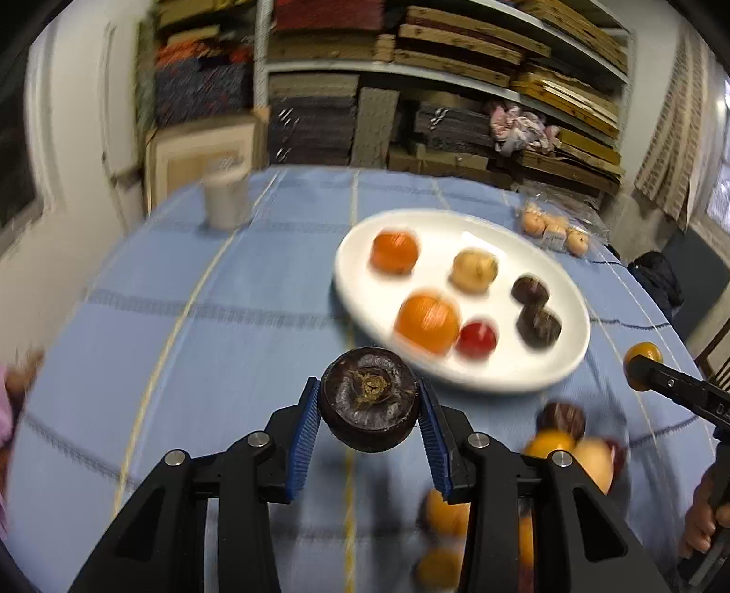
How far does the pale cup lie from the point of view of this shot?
Looks like 32 centimetres.

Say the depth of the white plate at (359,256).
The camera is 28 centimetres from the white plate at (359,256).

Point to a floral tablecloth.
I don't see the floral tablecloth anywhere in the frame.

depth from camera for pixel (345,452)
The depth is 16 centimetres.

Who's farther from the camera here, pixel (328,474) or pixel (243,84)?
Pixel (243,84) is deeper.

